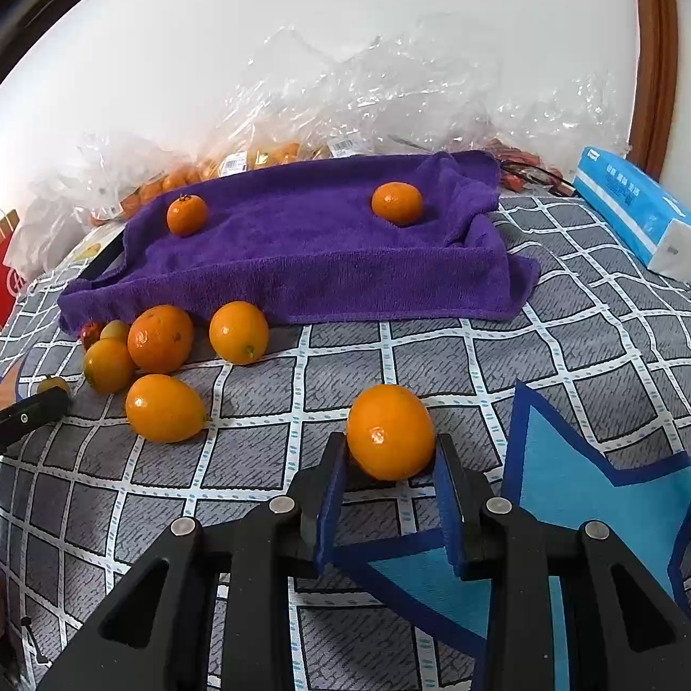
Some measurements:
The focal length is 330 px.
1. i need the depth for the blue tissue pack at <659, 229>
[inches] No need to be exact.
The blue tissue pack at <659, 229> sits about 7 in away.
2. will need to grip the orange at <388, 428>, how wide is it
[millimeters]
Best guess: 30 mm.
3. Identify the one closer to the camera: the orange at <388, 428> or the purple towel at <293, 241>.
Going with the orange.
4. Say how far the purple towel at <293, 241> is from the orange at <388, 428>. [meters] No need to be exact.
They're about 0.18 m apart.
